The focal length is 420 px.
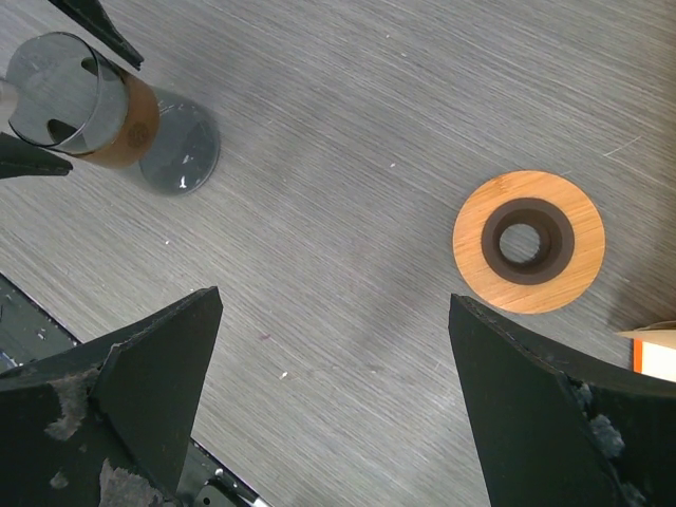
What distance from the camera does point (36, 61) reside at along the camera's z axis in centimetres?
24.8

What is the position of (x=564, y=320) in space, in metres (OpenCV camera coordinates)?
(0.164, 0.049, 0.300)

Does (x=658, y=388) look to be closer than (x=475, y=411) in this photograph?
Yes

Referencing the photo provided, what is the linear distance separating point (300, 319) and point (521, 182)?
0.198m

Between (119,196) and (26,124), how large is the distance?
14.2 centimetres

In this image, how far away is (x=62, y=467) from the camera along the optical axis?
0.224ft

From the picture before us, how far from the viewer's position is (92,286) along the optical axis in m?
0.387

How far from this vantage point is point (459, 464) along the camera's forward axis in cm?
31.1

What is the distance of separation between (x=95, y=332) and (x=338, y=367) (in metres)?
0.234

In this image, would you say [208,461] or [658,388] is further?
[208,461]

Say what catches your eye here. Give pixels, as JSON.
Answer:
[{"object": "wooden ring", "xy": [528, 241]}]

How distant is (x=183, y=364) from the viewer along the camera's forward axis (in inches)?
4.62

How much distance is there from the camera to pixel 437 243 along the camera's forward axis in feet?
1.056

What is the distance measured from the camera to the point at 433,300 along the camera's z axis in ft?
1.052

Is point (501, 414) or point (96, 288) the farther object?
point (96, 288)

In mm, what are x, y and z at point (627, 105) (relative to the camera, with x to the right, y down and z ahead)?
(210, -108, 298)

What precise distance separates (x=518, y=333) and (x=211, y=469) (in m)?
0.337

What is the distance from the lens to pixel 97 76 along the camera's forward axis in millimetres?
245
